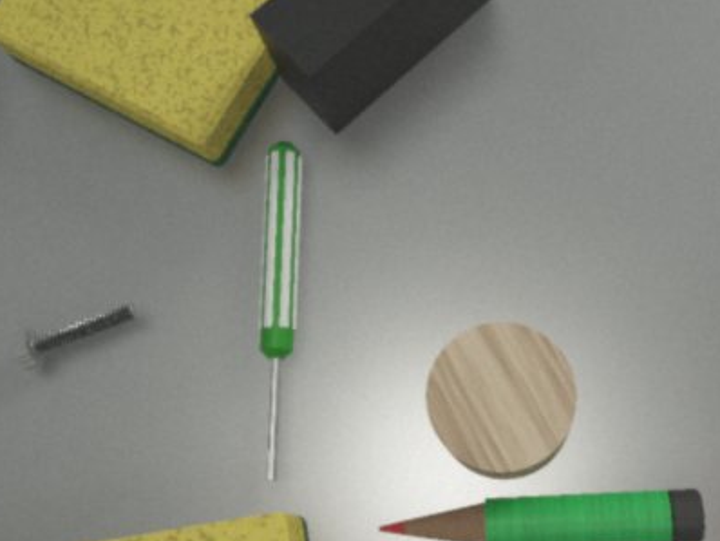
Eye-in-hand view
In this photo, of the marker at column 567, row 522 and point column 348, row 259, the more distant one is point column 348, row 259.
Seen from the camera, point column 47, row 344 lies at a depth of 0.37m.
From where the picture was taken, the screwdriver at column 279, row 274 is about 0.36m away.
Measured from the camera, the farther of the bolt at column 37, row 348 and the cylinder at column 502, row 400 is the bolt.
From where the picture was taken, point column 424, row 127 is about 0.38m away.
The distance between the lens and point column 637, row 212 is 0.36m.
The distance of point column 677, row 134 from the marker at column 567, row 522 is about 0.14m.
